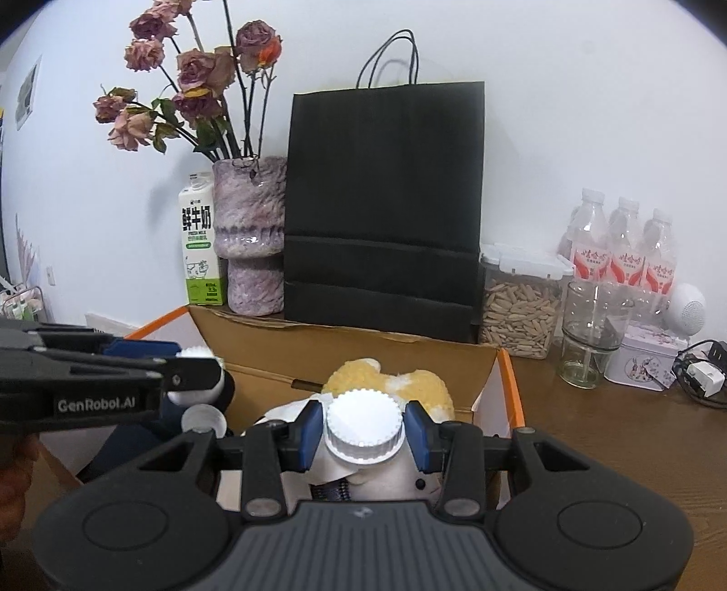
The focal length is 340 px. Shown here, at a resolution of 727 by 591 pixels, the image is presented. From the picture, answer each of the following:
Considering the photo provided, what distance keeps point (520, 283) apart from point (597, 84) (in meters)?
0.34

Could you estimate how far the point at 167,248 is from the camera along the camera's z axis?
0.67 m

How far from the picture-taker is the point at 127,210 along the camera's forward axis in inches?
26.62

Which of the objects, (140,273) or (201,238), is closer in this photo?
(201,238)

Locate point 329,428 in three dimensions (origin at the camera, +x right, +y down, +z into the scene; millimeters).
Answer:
(-15, 42, 138)

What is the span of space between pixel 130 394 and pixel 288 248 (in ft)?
1.18

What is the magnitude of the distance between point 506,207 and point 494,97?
0.17 metres

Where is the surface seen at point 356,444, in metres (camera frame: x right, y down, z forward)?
(-0.003, 0.047, 0.131)

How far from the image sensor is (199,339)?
34.5 cm

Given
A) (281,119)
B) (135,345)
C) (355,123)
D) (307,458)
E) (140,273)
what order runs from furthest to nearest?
1. (140,273)
2. (281,119)
3. (355,123)
4. (135,345)
5. (307,458)

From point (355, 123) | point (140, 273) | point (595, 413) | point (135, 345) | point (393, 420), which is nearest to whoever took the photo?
point (393, 420)

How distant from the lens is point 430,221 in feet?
1.20

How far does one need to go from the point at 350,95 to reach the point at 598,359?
436 millimetres

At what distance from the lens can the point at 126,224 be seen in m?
0.69

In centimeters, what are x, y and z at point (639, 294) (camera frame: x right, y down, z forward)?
(38.0, -4.7, 35.2)

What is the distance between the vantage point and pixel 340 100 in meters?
0.35

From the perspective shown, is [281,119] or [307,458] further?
[281,119]

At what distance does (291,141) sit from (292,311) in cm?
23.5

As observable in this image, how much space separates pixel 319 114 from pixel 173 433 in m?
0.39

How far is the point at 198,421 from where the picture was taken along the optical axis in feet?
0.63

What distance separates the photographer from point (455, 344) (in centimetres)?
27.1

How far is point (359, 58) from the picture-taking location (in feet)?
1.31

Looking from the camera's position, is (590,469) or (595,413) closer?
(590,469)
